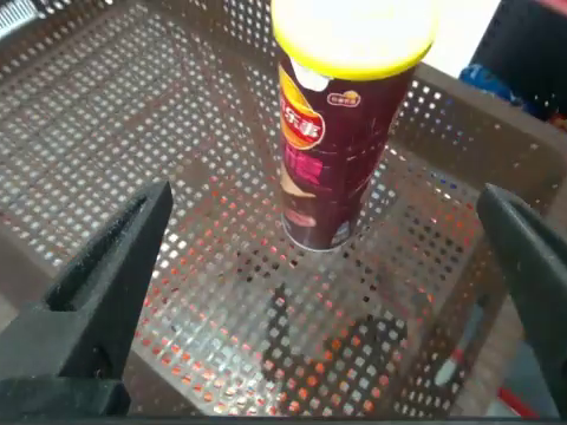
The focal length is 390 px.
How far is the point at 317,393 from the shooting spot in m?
0.32

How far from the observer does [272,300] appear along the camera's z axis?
35.5 centimetres

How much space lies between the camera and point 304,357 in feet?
1.10

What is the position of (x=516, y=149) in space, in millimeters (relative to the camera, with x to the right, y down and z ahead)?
(206, -55, 342)

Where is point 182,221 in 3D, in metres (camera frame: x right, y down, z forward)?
(-0.096, 0.009, 0.386)

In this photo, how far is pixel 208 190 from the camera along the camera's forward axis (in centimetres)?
40.0

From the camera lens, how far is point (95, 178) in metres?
0.41

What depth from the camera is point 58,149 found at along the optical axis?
418 mm

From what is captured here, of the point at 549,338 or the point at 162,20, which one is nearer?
the point at 549,338

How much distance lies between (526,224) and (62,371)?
11.5cm

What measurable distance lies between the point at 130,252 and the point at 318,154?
6.47 inches

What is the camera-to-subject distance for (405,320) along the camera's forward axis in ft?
1.12

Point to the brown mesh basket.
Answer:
(23, 130)

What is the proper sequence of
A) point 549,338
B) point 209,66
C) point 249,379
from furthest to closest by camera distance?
point 209,66 → point 249,379 → point 549,338

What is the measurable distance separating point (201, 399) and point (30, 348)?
11.06 inches

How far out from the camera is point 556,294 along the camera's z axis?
9.0 centimetres

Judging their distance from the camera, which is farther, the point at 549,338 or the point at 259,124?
the point at 259,124

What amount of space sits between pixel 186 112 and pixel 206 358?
25.5 cm
